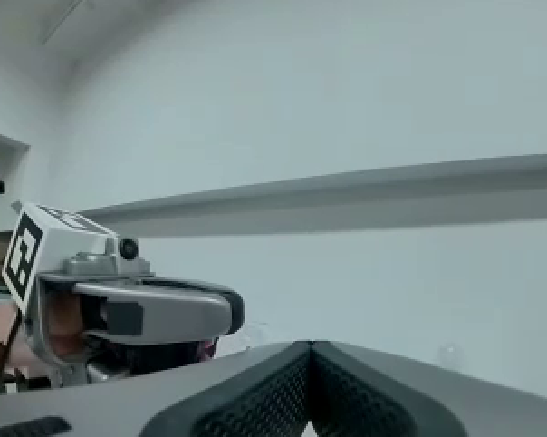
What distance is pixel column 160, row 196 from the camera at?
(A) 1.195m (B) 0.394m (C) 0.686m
A

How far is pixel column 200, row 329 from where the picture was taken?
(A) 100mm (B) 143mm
B

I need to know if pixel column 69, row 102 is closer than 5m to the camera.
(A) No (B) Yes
B

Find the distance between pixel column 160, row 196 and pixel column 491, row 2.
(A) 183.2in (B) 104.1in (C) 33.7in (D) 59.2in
D

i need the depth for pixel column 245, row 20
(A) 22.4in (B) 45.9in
B

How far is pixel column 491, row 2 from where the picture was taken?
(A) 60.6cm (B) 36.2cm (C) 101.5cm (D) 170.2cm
A

